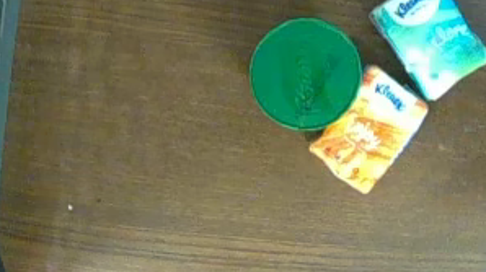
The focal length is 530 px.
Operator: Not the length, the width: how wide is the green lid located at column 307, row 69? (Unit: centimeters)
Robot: 6.5 centimeters
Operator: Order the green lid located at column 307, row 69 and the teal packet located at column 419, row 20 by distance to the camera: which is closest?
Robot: the green lid
